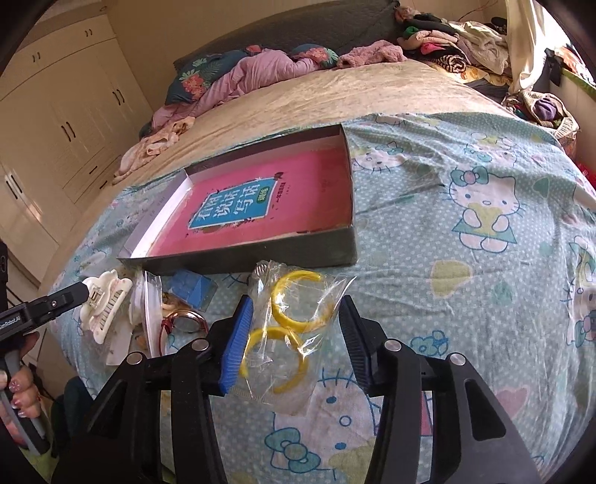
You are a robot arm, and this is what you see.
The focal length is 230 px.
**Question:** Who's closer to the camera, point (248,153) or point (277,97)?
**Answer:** point (248,153)

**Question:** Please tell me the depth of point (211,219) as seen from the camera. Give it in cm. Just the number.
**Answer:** 28.5

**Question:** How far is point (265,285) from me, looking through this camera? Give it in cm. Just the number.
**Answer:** 17.1

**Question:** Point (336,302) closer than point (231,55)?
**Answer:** yes

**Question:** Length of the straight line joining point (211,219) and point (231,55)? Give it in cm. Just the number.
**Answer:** 157.2

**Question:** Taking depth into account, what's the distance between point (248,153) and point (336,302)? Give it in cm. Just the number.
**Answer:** 30.9

